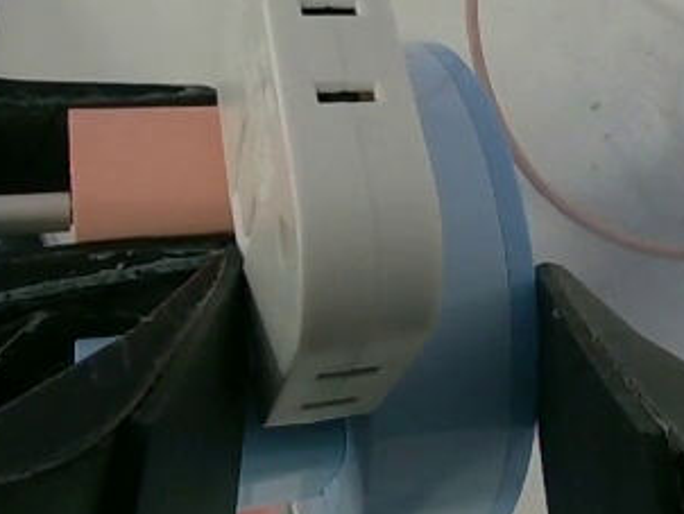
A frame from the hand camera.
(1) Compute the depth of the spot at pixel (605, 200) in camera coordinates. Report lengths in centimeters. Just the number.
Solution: 24.0
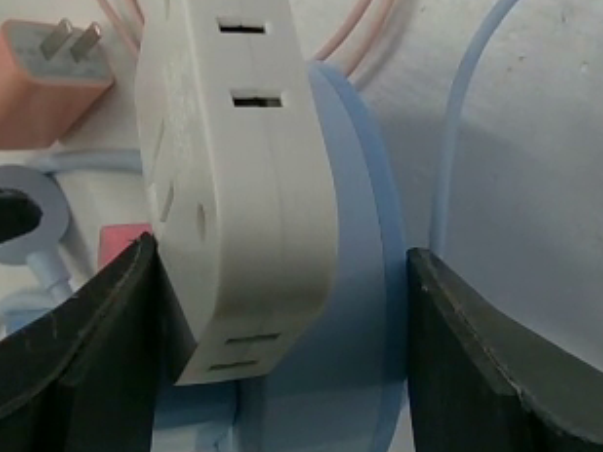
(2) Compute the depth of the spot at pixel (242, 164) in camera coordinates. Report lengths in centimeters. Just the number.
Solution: 9.8
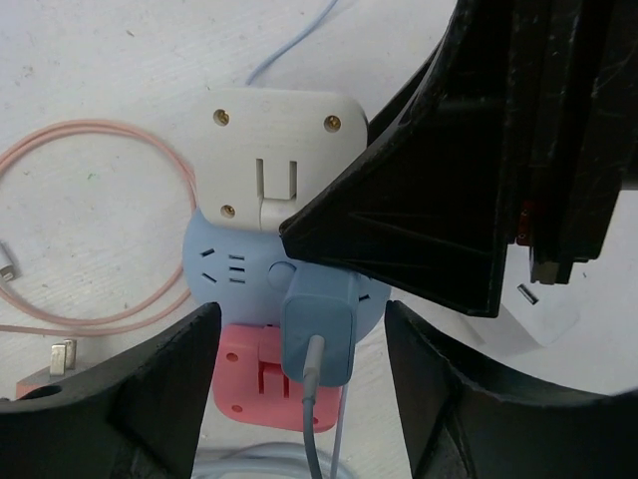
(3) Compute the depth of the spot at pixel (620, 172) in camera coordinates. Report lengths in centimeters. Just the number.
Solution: 8.7
